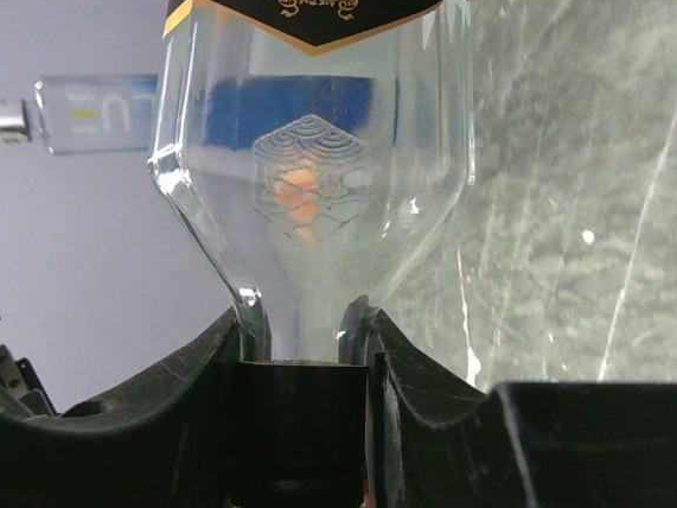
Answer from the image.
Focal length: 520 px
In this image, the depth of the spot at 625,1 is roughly 237 millimeters.
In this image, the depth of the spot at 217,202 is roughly 98 millimeters.
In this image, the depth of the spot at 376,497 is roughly 104 millimeters.
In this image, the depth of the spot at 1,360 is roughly 317 millimeters.
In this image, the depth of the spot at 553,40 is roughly 277 millimeters.
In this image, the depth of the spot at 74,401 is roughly 751 millimeters.
